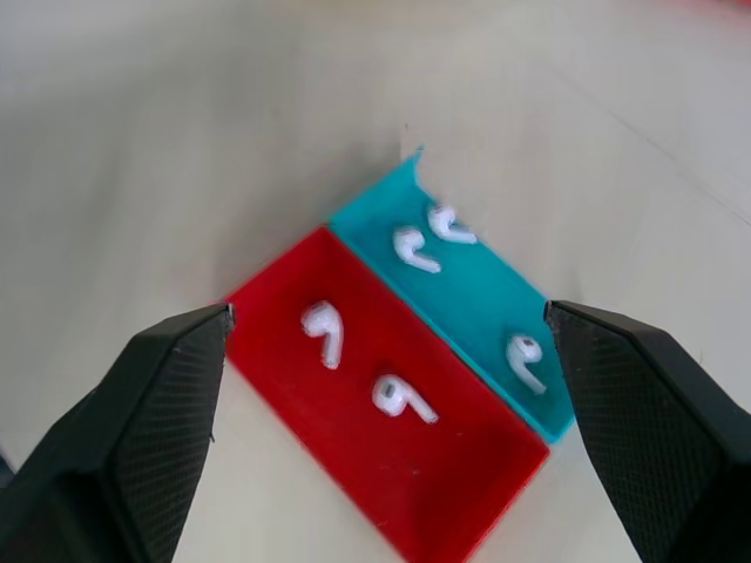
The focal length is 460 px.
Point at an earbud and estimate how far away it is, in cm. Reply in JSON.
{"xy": [322, 321], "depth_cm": 22.4}
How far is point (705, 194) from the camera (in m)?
0.319
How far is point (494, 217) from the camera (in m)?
0.270
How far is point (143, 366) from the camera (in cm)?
6.7
